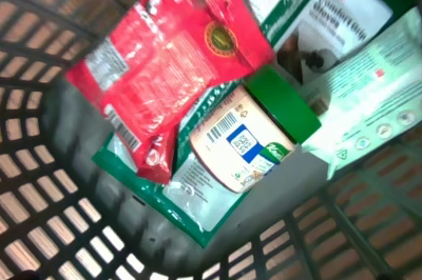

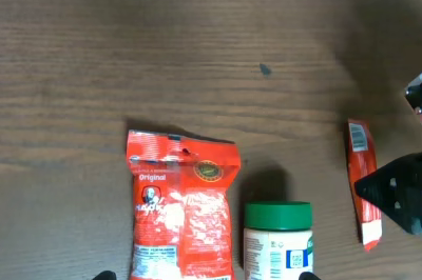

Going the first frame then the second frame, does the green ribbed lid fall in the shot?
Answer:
yes
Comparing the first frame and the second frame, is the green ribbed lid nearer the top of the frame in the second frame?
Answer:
no
